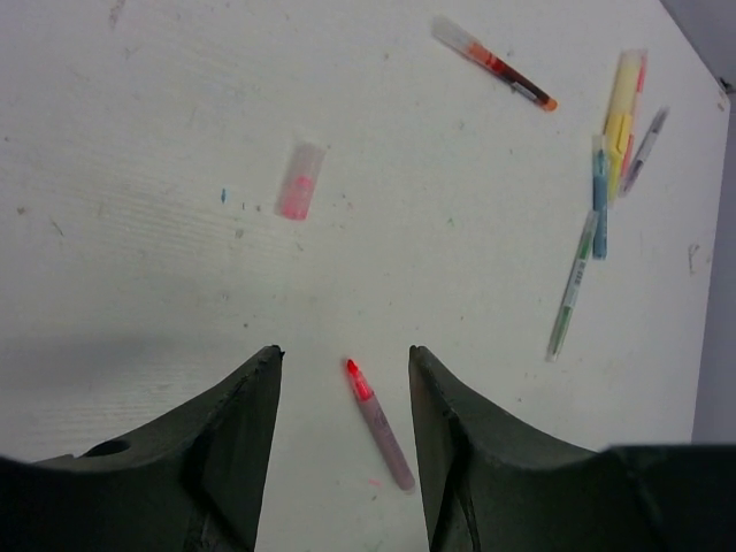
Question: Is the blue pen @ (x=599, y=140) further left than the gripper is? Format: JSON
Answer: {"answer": false}

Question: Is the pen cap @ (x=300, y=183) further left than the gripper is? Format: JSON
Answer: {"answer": true}

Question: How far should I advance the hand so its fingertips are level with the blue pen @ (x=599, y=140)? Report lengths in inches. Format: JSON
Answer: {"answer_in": 12.1}

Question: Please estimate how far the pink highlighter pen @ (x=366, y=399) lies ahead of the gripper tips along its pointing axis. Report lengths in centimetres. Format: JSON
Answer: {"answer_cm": 4.3}

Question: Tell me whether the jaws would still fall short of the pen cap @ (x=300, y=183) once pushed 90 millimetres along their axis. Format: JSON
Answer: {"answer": true}

